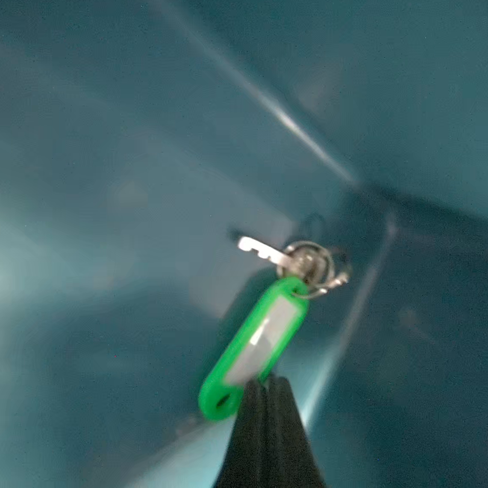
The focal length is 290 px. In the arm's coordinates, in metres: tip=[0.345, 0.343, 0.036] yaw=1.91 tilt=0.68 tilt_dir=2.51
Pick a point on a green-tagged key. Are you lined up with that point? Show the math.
Green-tagged key: at (251, 343)
Spot straight below the gripper: (237, 381)
Error right in the image ≈ 0.005 m
Error up in the image ≈ 0.012 m
Image right, in the arm's axes = (cos(yaw), sin(yaw)) = (cos(1.91), sin(1.91)) = (-0.333, 0.943)
Image up, in the arm's axes = (-sin(yaw), cos(yaw)) = (-0.943, -0.333)
Move = error right * image right + error up * image up = 0.005 * (-0.333, 0.943) + 0.012 * (-0.943, -0.333) = (-0.013, 0.001) m
Target = tip + move = (0.345, 0.343) + (-0.013, 0.001) = (0.332, 0.344) m
Length of the move = sqrt((-0.013)^2 + 0.001^2) = 0.013 m
Lined up (within 0.02 m)? 0.013 < 0.02, so yes
